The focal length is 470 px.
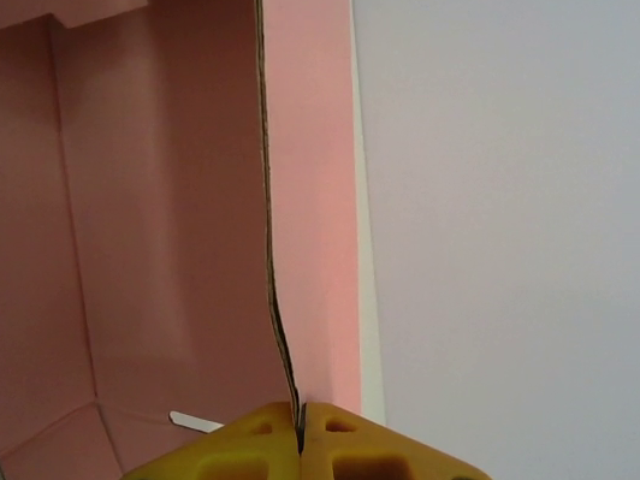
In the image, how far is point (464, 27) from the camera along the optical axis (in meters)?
0.415

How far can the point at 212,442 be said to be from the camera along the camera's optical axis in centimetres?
7.4

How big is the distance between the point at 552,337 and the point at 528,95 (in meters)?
0.220

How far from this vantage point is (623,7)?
371mm

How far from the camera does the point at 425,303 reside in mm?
486

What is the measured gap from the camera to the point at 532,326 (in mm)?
449

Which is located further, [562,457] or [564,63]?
[562,457]

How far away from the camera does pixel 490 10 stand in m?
0.405

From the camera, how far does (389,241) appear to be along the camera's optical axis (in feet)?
1.592

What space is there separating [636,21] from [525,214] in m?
0.166

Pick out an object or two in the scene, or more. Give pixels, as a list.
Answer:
- paper box [150,203]

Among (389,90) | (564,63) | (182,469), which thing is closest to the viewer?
(182,469)

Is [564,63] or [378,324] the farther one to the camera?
[378,324]

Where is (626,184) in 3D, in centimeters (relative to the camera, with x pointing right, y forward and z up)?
(25.0, 39.4, 4.5)

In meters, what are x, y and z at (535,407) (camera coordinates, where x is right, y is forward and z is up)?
(0.212, 0.465, -0.164)

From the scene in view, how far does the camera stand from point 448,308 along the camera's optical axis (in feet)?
1.565

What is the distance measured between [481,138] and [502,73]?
0.056 metres

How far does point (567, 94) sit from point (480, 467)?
38.0cm
